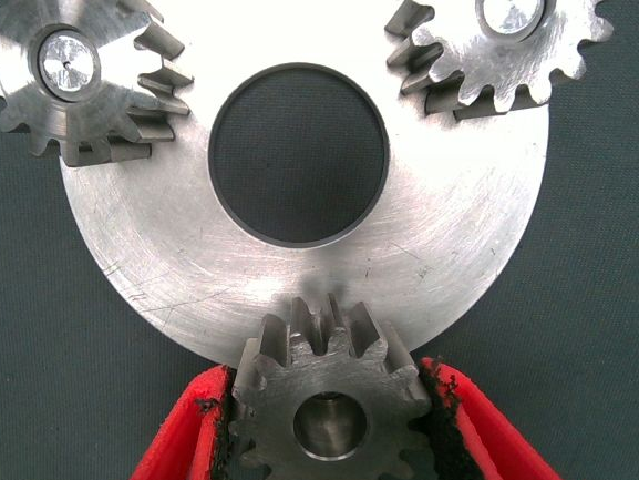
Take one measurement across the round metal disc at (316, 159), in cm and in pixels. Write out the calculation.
Real span ≈ 10.7 cm
Endpoints: (205, 356), (386, 36)
Apparent span = √((386 − 205)² + (356 − 36)²) = 368 px
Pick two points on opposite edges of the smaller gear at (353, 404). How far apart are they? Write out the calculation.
Real span ≈ 3.8 cm
Endpoints: (234, 397), (428, 409)
Apparent span = √((428 − 234)² + (409 − 397)²) = 194 px
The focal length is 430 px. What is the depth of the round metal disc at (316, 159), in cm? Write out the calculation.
Depth = focal length × real span ÷ apparent span = 430 × 10.7 ÷ 368 = 12.5 cm
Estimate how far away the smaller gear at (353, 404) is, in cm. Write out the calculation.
Depth = focal length × real span ÷ apparent span = 430 × 3.8 ÷ 194 = 8.4 cm
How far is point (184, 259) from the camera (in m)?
0.128
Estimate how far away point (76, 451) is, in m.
0.157
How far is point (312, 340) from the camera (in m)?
0.087
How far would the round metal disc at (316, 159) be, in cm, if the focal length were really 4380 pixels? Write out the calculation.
Depth = focal length × real span ÷ apparent span = 4380 × 10.7 ÷ 368 = 127.4 cm
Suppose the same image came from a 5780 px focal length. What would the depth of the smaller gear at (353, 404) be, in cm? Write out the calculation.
Depth = focal length × real span ÷ apparent span = 5780 × 3.8 ÷ 194 = 113.2 cm
